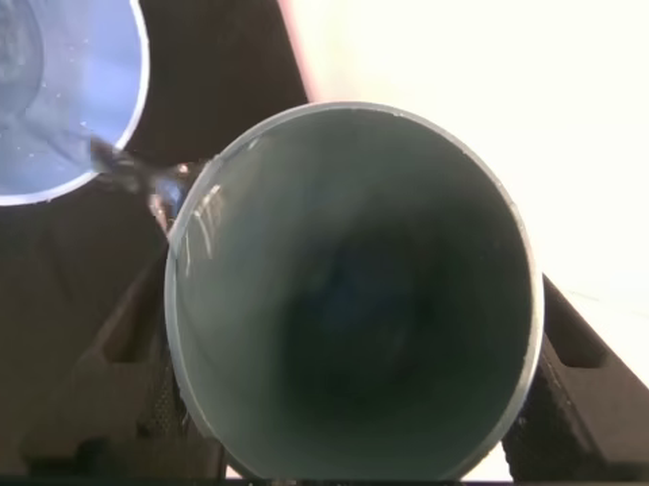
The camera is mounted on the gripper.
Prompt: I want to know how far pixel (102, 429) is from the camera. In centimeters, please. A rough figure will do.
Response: 6 cm

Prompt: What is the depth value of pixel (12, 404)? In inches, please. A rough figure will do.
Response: 9 in

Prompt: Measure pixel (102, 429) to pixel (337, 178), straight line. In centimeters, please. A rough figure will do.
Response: 7 cm

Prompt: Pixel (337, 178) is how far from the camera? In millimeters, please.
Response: 105 mm

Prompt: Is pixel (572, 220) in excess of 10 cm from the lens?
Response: Yes

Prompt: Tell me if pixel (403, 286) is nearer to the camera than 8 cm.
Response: No

